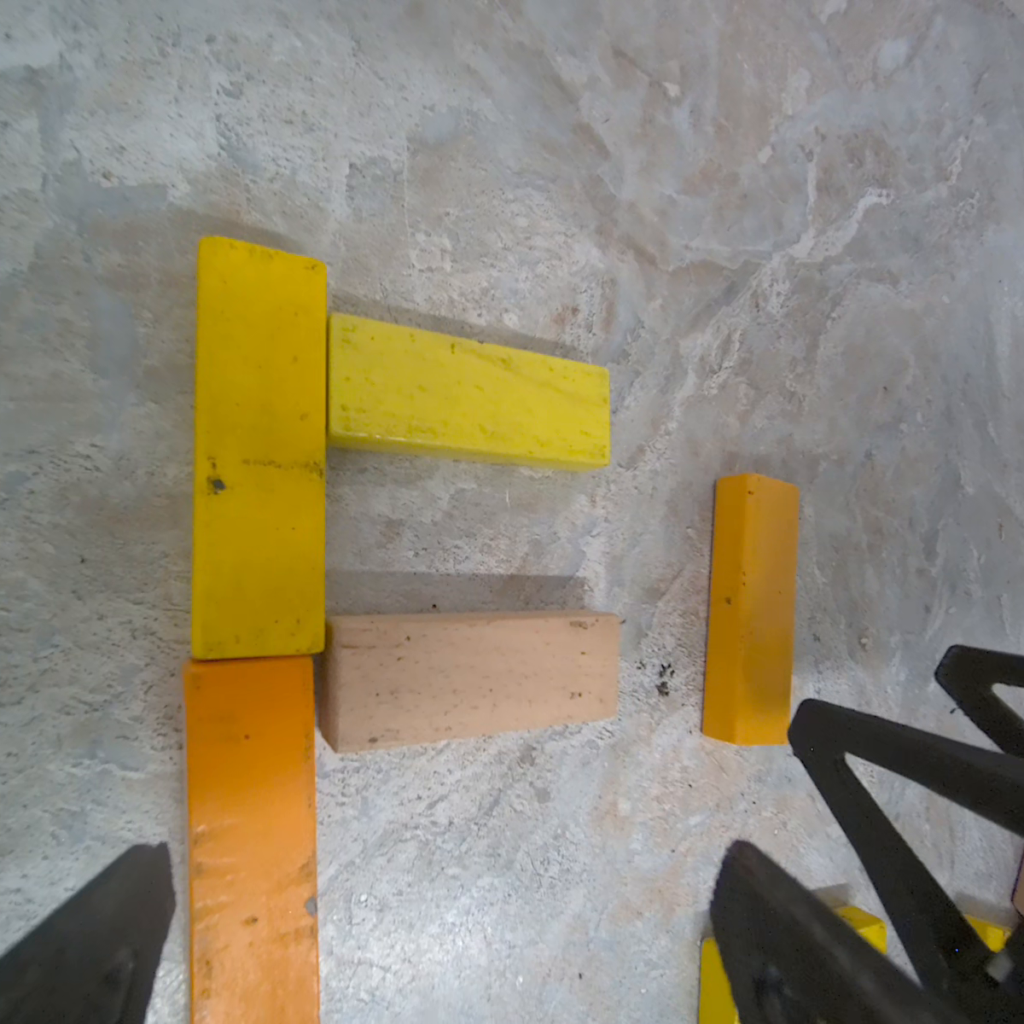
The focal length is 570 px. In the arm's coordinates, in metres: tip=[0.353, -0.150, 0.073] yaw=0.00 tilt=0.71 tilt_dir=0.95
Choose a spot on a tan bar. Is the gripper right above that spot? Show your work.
Tan bar: pixel (467, 680)
Where the gripper would land: (337, 765)
Gap right in the picture: about 0.029 m
Gap up in the picture: about 0.021 m
Picture right, in the arm's axes = (cos(yaw), sin(yaw)) = (cos(0.00), sin(0.00)) = (1.000, 0.000)
Picture up, in the arm's axes = (-sin(yaw), cos(yaw)) = (0.000, 1.000)
Move = gap right * picture right + gap up * picture up = 0.029 * (1.000, 0.000) + 0.021 * (0.000, 1.000) = (0.029, 0.021) m
Goal = tip + move = (0.353, -0.150) + (0.029, 0.021) = (0.382, -0.129) m
Distance to move = sqrt(0.029^2 + 0.021^2) = 0.036 m
Lined up (within 0.02 m)? 0.036 >= 0.02, so no
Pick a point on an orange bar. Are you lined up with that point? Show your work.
Orange bar: pixel (249, 834)
Where the gripper would land: (337, 765)
Gap right in the picture: about -0.023 m
Gap up in the picture: about -0.008 m
Picture right, in the arm's axes = (cos(yaw), sin(yaw)) = (cos(0.00), sin(0.00)) = (1.000, 0.000)
Picture up, in the arm's axes = (-sin(yaw), cos(yaw)) = (0.000, 1.000)
Move = gap right * picture right + gap up * picture up = -0.023 * (1.000, 0.000) + (-0.008) * (0.000, 1.000) = (-0.023, -0.008) m
Goal = tip + move = (0.353, -0.150) + (-0.023, -0.008) = (0.330, -0.158) m
Distance to move = sqrt((-0.023)^2 + (-0.008)^2) = 0.024 m
Lined up (within 0.02 m)? 0.024 >= 0.02, so no
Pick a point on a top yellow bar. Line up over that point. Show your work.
Top yellow bar: pixel (467, 390)
Where the gripper would land: (337, 765)
Gap right in the picture: about 0.028 m
Gap up in the picture: about 0.092 m
Picture right, in the arm's axes = (cos(yaw), sin(yaw)) = (cos(0.00), sin(0.00)) = (1.000, 0.000)
Picture up, in the arm's axes = (-sin(yaw), cos(yaw)) = (0.000, 1.000)
Move = gap right * picture right + gap up * picture up = 0.028 * (1.000, 0.000) + 0.092 * (0.000, 1.000) = (0.028, 0.092) m
Goal = tip + move = (0.353, -0.150) + (0.028, 0.092) = (0.381, -0.058) m
Distance to move = sqrt(0.028^2 + 0.092^2) = 0.096 m
Lined up to begin with (within 0.02 m)? 0.096 >= 0.02, so no
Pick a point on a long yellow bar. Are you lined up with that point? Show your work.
Long yellow bar: pixel (258, 450)
Where the gripper would land: (337, 765)
Gap right in the picture: about -0.025 m
Gap up in the picture: about 0.072 m
Picture right, in the arm's axes = (cos(yaw), sin(yaw)) = (cos(0.00), sin(0.00)) = (1.000, 0.000)
Picture up, in the arm's axes = (-sin(yaw), cos(yaw)) = (0.000, 1.000)
Move = gap right * picture right + gap up * picture up = -0.025 * (1.000, 0.000) + 0.072 * (0.000, 1.000) = (-0.025, 0.072) m
Goal = tip + move = (0.353, -0.150) + (-0.025, 0.072) = (0.328, -0.078) m
Distance to move = sqrt((-0.025)^2 + 0.072^2) = 0.076 m
Lined up (within 0.02 m)? 0.076 >= 0.02, so no
